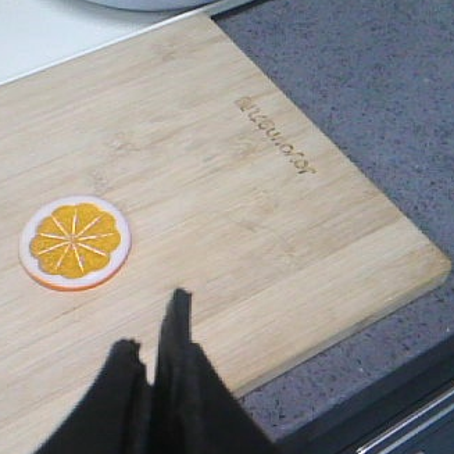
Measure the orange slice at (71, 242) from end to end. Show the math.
Real span ≈ 5.6 cm
Edges: (21, 242), (129, 242)
Apparent span = 129 - 21 = 108 px
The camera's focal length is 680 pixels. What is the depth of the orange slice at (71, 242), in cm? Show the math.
Distance from the camera = focal length * real span / apparent span = 680 * 5.6 / 108 = 35.3 cm
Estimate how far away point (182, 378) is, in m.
0.104
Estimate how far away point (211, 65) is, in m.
0.427
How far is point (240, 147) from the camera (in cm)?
38.8
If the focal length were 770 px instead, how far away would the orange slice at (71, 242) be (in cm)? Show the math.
Distance from the camera = focal length * real span / apparent span = 770 * 5.6 / 108 = 39.9 cm
